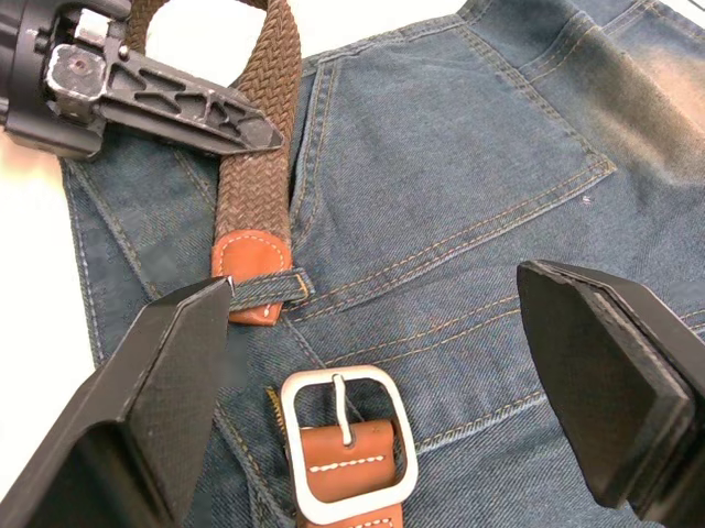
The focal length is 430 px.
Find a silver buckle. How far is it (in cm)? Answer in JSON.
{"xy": [320, 512], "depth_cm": 12.7}
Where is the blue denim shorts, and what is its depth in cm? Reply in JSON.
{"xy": [490, 136], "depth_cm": 24.2}
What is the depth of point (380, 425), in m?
0.148
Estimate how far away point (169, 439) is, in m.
0.066
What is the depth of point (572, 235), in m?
0.218
